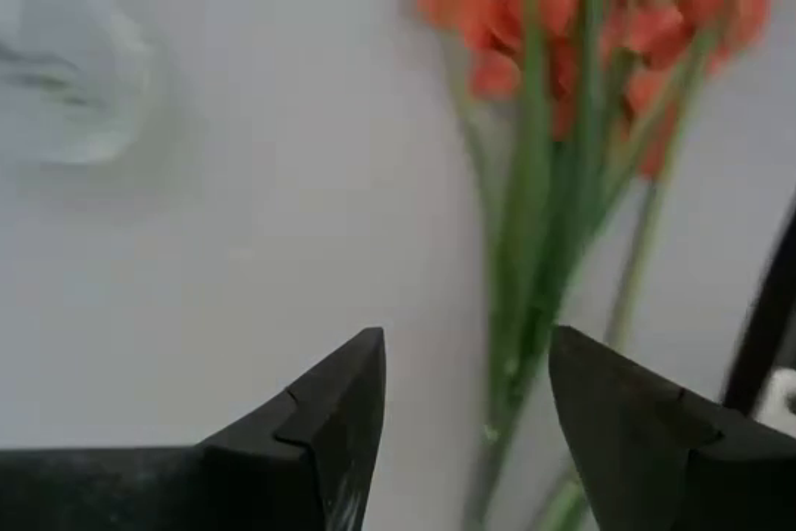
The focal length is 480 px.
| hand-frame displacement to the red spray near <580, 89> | Right by 47 mm / up by 56 mm / forward by 83 mm. |
